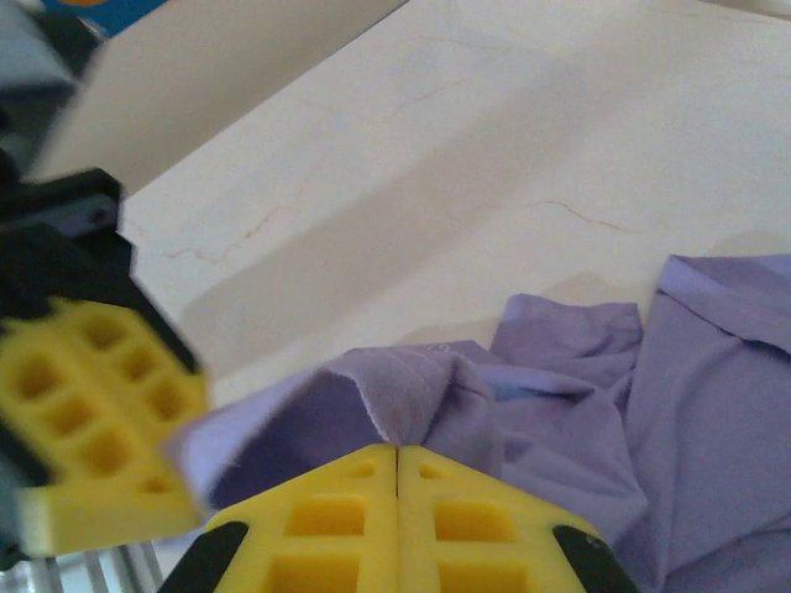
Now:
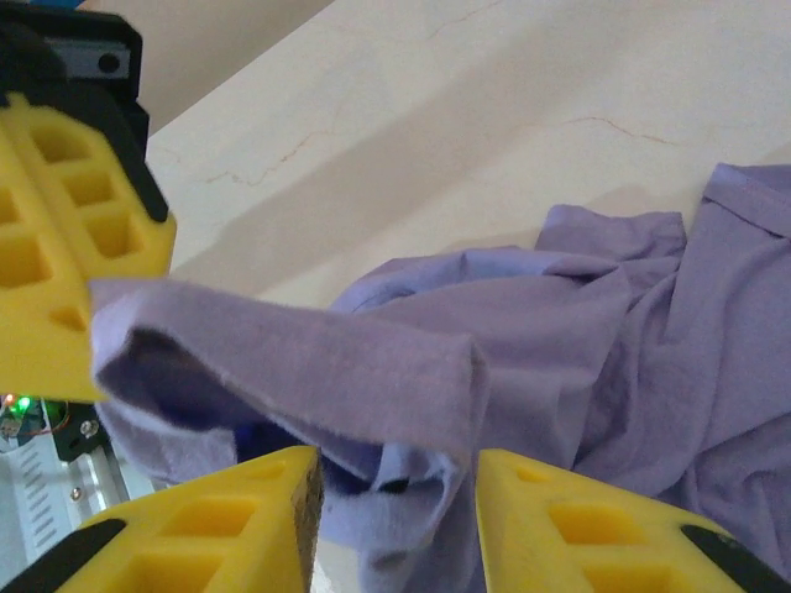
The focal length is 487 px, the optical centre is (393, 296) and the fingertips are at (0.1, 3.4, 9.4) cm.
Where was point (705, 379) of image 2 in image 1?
[662, 497]
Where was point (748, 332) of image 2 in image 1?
[702, 440]
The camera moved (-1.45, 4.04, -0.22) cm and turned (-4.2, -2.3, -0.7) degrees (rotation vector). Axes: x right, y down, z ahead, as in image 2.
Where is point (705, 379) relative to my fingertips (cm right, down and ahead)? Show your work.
Same point in image 1: (662, 497)
Lens distortion: small
With the camera's turn undone = (662, 497) rotated by (4.2, 2.3, 0.7) degrees = (678, 464)
Shift in y = 464 - 379 = 85 px
Pixels from centre = 464 - 296 = 168 px
Depth = (focal length * move down - pixels from centre * move ahead) / shift = (487 * 4.04 - 168 * (-0.22)) / 85 = (1967.48 - (-36.96)) / 85 = 2004.44 / 85 = 23.6 cm
Right of the camera: about 15.3 cm
Down from the camera: about 4.1 cm
Offset = (right, down, depth) - fingertips = (15.3, 4.1, 23.6) - (0.1, 3.4, 9.4) = (15.2, 0.7, 14.2) cm
Is that point where the fingertips would close? no
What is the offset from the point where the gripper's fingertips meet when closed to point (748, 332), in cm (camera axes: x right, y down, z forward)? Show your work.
Same point in image 1: (702, 440)
Lens distortion: small
With the camera's turn undone = (702, 440) rotated by (4.2, 2.3, 0.7) degrees = (722, 409)
Shift in y = 409 - 332 = 77 px
Pixels from centre = 409 - 296 = 113 px
Depth = (focal length * move down - pixels from centre * move ahead) / shift = (487 * 4.04 - 113 * (-0.22)) / 77 = (1967.48 - (-24.86)) / 77 = 1992.34 / 77 = 25.9 cm
Right of the camera: about 19.2 cm
Down from the camera: about 2.0 cm
Offset = (right, down, depth) - fingertips = (19.2, 2.0, 25.9) - (0.1, 3.4, 9.4) = (19.1, -1.4, 16.5) cm
Is that point where the fingertips would close? no
